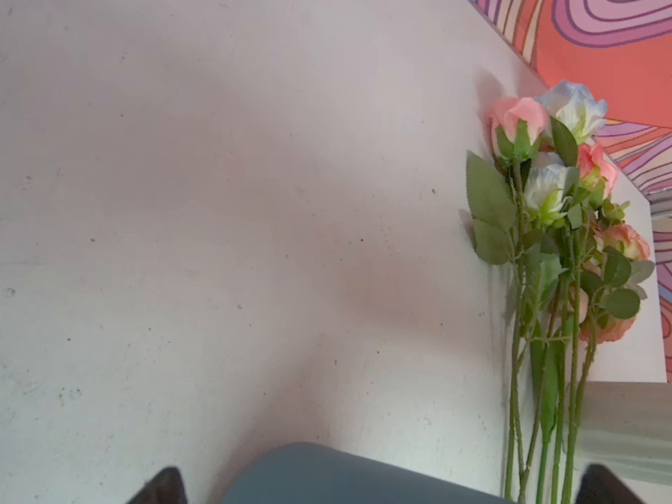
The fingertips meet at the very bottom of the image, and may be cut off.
Relative to my fingers, the pink rose located at (513, 110) is on my right.
Ignoring sideways offset, the pink rose located at (513, 110) is ahead of the fingertips along the gripper's axis by 37.8 centimetres.
